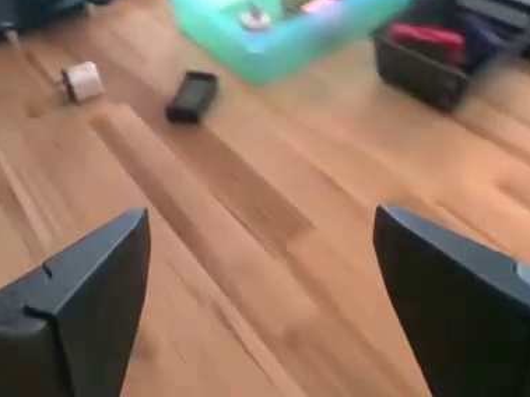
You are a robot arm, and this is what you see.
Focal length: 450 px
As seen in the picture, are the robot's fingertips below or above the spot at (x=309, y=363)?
above
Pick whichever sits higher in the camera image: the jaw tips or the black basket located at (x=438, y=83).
the black basket located at (x=438, y=83)
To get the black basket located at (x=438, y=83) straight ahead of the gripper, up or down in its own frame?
down
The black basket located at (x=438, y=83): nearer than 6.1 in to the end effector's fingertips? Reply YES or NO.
NO
